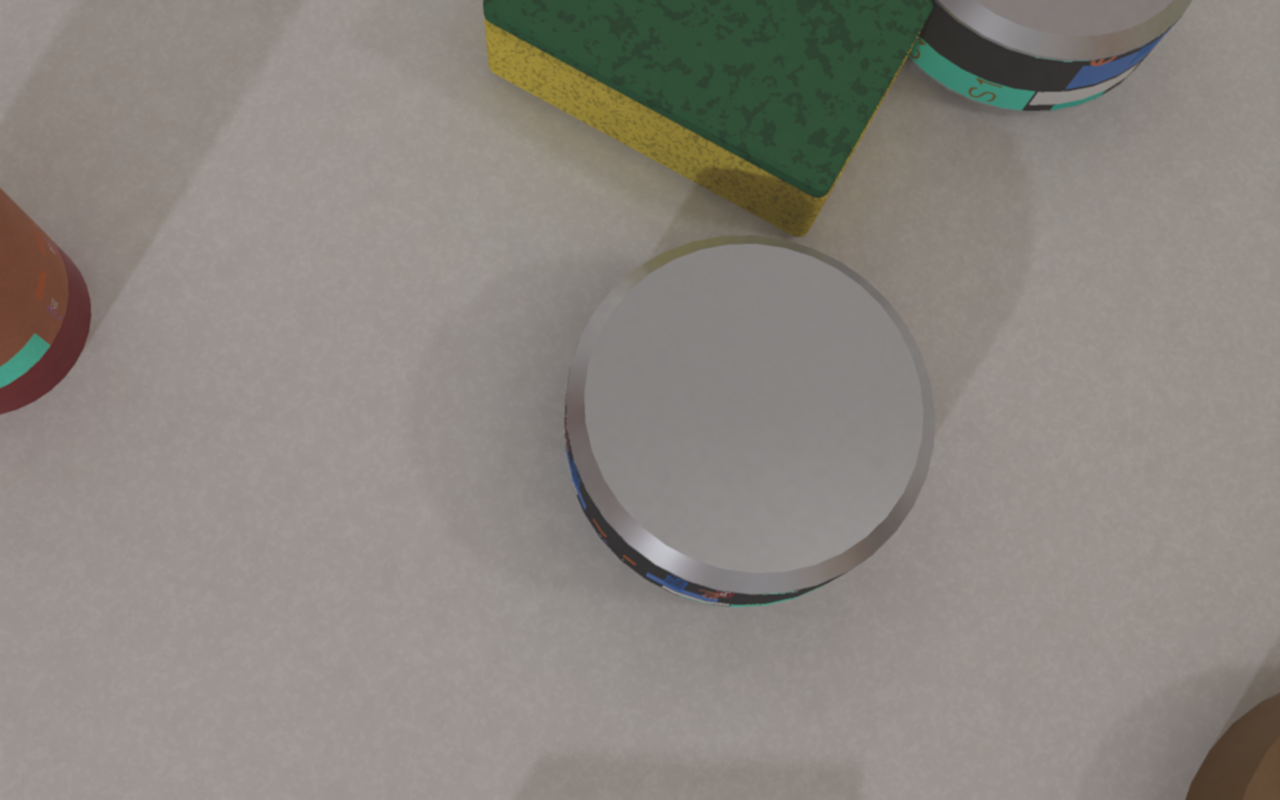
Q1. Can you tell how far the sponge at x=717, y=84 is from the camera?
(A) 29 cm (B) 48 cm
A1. A

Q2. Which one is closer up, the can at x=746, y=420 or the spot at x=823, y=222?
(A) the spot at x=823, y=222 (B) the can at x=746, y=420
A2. B

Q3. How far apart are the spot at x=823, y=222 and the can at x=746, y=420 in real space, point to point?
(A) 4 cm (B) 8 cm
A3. B

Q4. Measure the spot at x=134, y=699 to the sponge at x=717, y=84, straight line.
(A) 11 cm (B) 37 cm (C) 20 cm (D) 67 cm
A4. C

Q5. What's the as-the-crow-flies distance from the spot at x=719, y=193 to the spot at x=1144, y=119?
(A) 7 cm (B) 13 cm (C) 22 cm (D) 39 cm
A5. B

